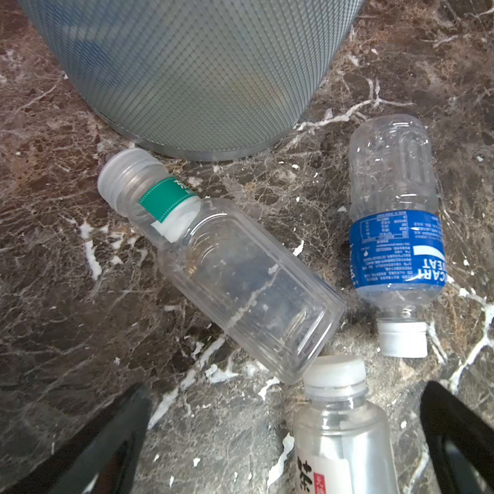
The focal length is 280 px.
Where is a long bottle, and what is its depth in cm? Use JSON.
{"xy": [340, 427], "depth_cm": 15.2}
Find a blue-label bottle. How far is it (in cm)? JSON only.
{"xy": [396, 240], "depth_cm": 18.0}
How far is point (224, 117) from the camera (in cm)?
17.9
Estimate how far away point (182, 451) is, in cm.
17.6
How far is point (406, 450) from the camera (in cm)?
20.8
